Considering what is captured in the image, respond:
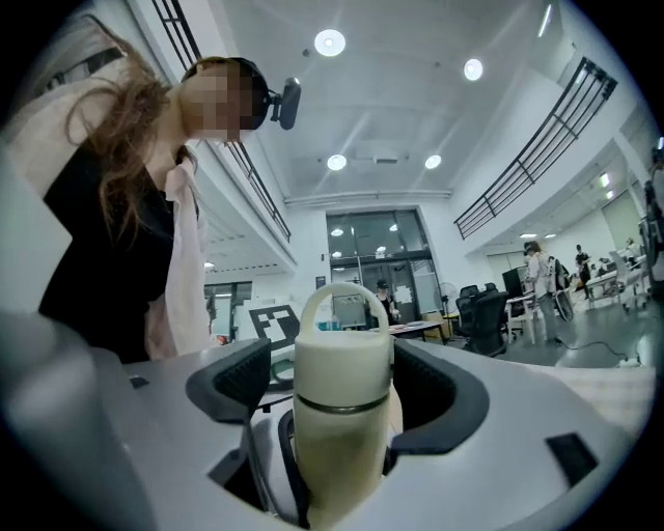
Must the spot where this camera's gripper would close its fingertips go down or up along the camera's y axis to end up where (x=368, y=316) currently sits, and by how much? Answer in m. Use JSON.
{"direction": "down", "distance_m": 1.464}

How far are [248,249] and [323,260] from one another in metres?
2.133

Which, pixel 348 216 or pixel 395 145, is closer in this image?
pixel 395 145

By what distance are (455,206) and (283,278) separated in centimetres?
648.3

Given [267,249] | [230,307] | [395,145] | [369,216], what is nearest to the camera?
[267,249]

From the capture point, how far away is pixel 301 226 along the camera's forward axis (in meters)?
5.079

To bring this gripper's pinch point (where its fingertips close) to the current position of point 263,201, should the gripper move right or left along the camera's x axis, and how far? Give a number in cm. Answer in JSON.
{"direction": "left", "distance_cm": 143.2}

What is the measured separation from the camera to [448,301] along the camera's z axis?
11.261 ft

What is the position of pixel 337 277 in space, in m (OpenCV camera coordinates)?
(0.254, 0.422, 4.673)

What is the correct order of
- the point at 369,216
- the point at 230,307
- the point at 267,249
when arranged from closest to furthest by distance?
the point at 267,249 < the point at 230,307 < the point at 369,216

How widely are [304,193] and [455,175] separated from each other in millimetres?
5601

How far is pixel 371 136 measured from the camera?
11.637 feet

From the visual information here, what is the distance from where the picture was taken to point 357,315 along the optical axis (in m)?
4.245

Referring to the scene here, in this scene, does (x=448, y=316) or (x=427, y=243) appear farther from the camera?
(x=427, y=243)

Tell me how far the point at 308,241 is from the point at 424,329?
3993 millimetres

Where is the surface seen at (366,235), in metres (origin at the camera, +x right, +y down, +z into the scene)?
(1.270, -0.933, 5.176)

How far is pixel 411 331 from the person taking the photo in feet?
5.595

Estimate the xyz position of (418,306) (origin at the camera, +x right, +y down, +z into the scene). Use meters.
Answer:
(2.724, 1.314, 4.308)

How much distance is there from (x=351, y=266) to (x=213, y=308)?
385.4 cm

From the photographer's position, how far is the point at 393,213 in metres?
5.460

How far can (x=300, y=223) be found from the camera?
512.0 centimetres

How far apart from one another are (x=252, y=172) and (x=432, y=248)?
18.067 ft

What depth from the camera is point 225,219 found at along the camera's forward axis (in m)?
2.019

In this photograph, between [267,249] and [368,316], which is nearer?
[267,249]

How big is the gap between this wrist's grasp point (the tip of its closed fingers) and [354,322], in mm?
4430

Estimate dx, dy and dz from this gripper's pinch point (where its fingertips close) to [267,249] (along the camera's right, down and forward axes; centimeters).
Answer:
(-122.1, -33.1, 286.6)

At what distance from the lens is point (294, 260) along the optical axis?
442.6 cm
